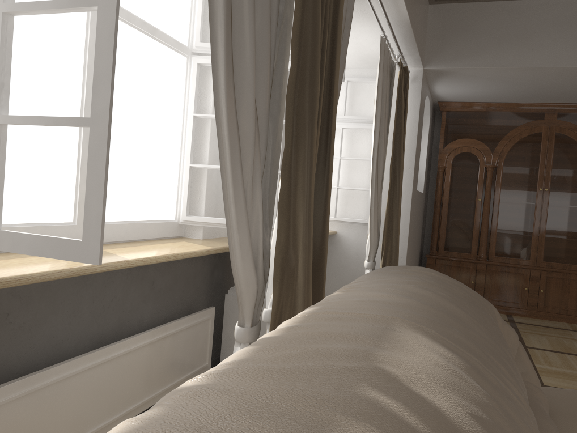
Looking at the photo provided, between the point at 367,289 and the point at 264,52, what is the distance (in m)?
0.85

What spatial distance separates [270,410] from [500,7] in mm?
4614

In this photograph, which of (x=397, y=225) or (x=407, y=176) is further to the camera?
(x=407, y=176)

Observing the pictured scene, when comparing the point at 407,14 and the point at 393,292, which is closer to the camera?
the point at 393,292

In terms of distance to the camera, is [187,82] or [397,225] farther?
[397,225]

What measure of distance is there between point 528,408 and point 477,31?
13.7 feet

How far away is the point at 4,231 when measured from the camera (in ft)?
4.03

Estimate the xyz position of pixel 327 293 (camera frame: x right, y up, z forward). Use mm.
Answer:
(364, -725, 4712)

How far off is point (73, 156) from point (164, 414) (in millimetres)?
1817

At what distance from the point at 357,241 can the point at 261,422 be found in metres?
4.29

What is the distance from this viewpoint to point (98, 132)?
44.7 inches

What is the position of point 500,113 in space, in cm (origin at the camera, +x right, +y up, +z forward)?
(233, 114, 554)

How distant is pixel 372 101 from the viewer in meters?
4.56

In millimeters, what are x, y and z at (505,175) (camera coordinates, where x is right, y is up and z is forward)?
(2383, 445, 5522)

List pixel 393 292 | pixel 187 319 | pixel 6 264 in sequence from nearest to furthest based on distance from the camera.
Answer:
1. pixel 393 292
2. pixel 6 264
3. pixel 187 319

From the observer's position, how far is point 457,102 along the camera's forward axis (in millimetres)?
5637

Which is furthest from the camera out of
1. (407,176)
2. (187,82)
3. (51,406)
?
(407,176)

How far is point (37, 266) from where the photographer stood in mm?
1499

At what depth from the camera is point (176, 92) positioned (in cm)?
271

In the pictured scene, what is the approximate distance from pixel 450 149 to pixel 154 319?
14.2 feet

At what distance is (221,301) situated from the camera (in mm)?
3071

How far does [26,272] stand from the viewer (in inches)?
54.6

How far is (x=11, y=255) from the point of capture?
5.50ft
